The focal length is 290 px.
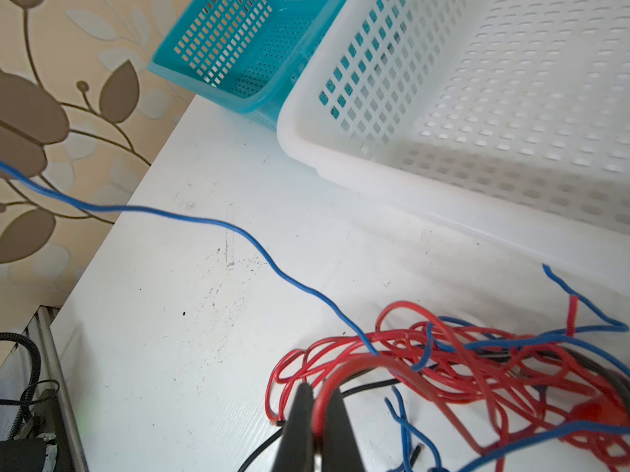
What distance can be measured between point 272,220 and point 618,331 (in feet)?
0.911

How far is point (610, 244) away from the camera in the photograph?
3.49 inches

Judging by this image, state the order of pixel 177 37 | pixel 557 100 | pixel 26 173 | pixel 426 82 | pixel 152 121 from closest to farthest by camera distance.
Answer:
pixel 557 100
pixel 426 82
pixel 177 37
pixel 26 173
pixel 152 121

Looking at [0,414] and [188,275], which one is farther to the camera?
[0,414]

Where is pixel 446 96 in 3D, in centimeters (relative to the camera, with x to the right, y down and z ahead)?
(12.1, -12.0, 26.3)

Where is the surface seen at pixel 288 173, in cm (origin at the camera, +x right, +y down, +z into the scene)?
(-3.0, -7.0, 34.1)

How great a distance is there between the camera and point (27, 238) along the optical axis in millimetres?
514

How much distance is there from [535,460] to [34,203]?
721mm

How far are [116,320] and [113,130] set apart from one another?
1.145ft

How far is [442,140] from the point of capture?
0.245 m

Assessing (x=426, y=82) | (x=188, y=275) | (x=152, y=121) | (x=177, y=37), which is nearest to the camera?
(x=426, y=82)

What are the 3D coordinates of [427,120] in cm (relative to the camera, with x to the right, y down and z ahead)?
(10.2, -9.8, 26.0)

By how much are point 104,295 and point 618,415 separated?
57.4 centimetres

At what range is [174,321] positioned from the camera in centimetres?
34.7

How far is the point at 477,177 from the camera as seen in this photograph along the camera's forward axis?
21.8 centimetres

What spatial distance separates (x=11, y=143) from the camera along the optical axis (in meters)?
0.465

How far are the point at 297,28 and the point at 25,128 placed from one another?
466 mm

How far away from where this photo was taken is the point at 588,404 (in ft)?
0.476

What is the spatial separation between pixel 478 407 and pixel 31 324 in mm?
730

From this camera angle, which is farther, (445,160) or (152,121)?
(152,121)

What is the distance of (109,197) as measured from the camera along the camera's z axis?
58.2cm

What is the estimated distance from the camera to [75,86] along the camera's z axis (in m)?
0.496

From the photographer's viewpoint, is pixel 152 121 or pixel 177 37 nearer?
pixel 177 37
